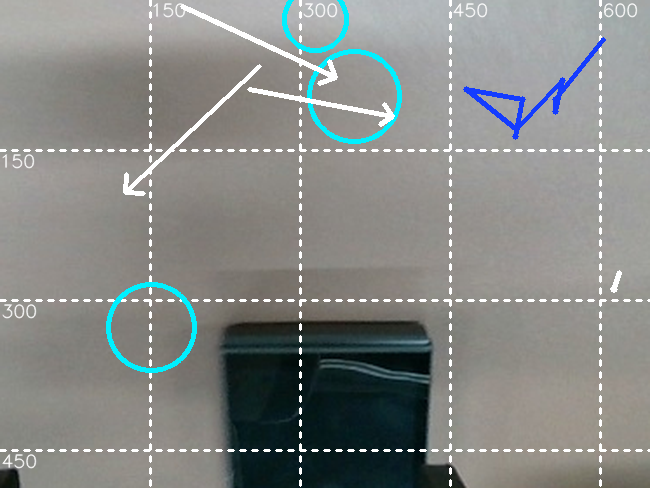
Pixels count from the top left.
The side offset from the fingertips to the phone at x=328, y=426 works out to 3.3 centimeters right.
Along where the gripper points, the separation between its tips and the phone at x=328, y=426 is 6.7 centimeters.
